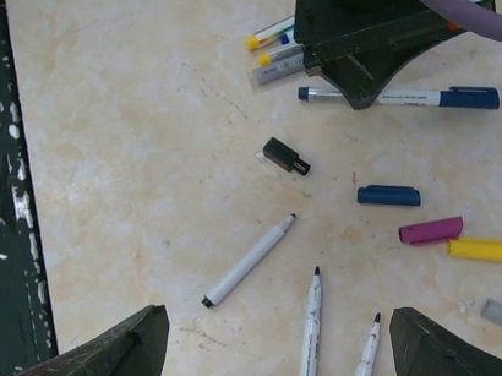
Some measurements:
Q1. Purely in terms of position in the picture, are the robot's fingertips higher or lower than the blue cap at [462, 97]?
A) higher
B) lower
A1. B

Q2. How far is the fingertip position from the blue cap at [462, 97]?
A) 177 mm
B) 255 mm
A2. B

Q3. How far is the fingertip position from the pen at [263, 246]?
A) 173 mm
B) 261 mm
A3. A

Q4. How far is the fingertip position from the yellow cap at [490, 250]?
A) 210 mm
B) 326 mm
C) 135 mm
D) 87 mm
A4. A

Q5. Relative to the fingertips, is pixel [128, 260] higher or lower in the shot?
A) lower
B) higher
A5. B

